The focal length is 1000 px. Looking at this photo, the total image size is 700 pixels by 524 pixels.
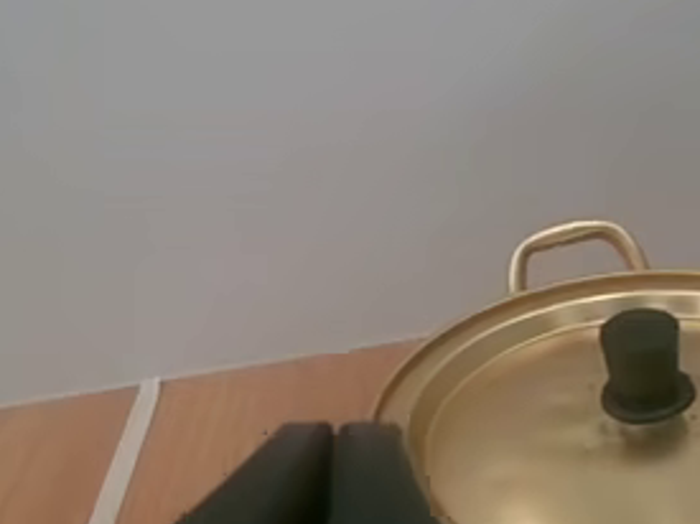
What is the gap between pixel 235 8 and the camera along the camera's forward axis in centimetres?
44.6

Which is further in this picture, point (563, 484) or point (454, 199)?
point (454, 199)

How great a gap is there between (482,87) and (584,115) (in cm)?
5.1

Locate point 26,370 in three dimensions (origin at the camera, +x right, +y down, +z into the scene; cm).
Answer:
(-16.5, 5.6, 53.1)

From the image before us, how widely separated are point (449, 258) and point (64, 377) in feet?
0.69

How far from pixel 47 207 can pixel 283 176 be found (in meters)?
0.12

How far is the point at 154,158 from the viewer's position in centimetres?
47.9

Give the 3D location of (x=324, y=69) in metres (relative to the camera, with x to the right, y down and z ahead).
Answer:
(-0.011, -0.089, 0.457)

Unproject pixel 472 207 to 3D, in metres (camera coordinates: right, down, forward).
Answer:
(0.061, -0.027, 0.484)

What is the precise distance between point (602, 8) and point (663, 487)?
256 millimetres

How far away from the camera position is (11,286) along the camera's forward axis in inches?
20.10

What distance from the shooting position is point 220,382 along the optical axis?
51.5 cm

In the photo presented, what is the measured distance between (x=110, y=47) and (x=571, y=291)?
0.776ft

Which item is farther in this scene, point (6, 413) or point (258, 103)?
point (6, 413)

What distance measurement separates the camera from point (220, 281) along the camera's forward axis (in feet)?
1.66

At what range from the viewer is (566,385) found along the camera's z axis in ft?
1.01

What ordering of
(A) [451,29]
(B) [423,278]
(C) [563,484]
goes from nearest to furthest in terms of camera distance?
(C) [563,484], (A) [451,29], (B) [423,278]

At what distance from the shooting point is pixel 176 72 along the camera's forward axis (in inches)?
18.09

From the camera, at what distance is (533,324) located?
1.157 ft

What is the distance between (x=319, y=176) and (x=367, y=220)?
0.106 ft

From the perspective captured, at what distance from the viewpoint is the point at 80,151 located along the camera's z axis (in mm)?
478

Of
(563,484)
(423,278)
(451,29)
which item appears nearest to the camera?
(563,484)

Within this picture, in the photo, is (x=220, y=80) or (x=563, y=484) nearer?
(x=563, y=484)
